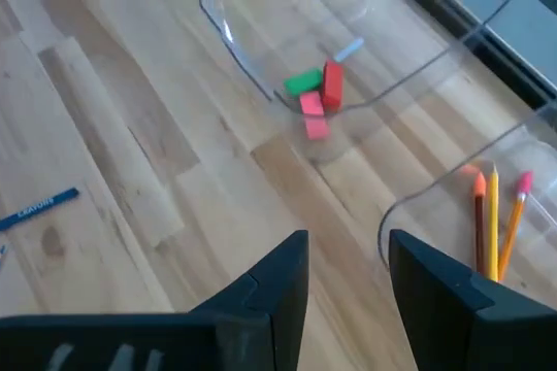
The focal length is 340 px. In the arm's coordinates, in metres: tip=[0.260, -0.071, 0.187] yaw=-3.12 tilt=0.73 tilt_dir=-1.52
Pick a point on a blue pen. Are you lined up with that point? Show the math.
Blue pen: pixel (3, 225)
Going straight down, the gripper lands at: (338, 291)
Error right in the picture ≈ -0.311 m
Error up in the picture ≈ 0.055 m
Picture right, in the arm's axes = (cos(yaw), sin(yaw)) = (cos(-3.12), sin(-3.12)) = (-1.000, -0.022)
Picture up, in the arm's axes = (-sin(yaw), cos(yaw)) = (0.022, -1.000)
Move = error right * picture right + error up * picture up = -0.311 * (-1.000, -0.022) + 0.055 * (0.022, -1.000) = (0.312, -0.048) m
Target = tip + move = (0.260, -0.071) + (0.312, -0.048) = (0.572, -0.119) m
Length of the move = sqrt(0.312^2 + (-0.048)^2) = 0.316 m
Lined up (within 0.02 m)? 0.316 >= 0.02, so no
